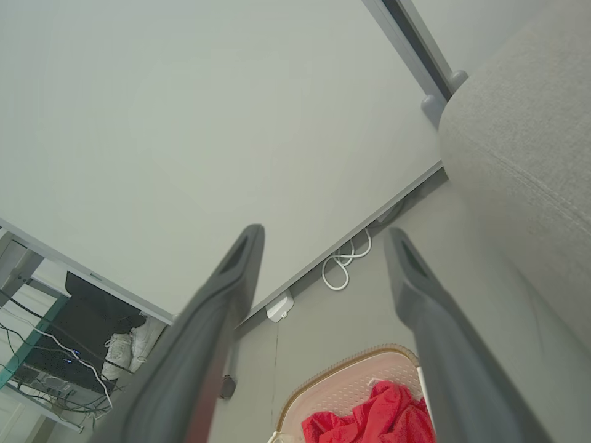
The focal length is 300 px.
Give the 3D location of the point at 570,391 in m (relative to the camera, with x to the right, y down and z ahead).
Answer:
(0.376, 0.235, 0.363)

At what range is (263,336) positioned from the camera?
0.998 metres

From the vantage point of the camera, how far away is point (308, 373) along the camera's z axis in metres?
0.751

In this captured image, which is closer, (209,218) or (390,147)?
(390,147)

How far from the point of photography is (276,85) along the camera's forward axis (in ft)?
2.111

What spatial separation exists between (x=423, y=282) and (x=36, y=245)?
1047 millimetres

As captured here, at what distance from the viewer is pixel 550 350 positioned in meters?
0.407

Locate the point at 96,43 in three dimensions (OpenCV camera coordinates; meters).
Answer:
(-0.383, -0.343, 0.596)

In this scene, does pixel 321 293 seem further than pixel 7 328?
No

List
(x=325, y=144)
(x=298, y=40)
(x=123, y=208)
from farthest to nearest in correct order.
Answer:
1. (x=123, y=208)
2. (x=325, y=144)
3. (x=298, y=40)

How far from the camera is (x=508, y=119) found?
0.272 meters

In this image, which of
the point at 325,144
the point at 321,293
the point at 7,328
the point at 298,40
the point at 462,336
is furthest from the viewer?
the point at 7,328

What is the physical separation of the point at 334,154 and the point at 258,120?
194 millimetres

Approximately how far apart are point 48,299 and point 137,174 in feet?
5.354

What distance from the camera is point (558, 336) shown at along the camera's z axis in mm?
410

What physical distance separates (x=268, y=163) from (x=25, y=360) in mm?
1657

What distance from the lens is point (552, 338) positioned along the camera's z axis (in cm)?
41.4

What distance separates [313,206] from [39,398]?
2.082m

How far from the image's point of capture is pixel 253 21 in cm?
58.3

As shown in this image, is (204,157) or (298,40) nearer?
(298,40)

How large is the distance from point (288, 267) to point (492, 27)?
0.782m

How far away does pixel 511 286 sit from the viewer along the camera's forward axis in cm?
50.7

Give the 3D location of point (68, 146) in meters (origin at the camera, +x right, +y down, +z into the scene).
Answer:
(-0.504, -0.166, 0.700)
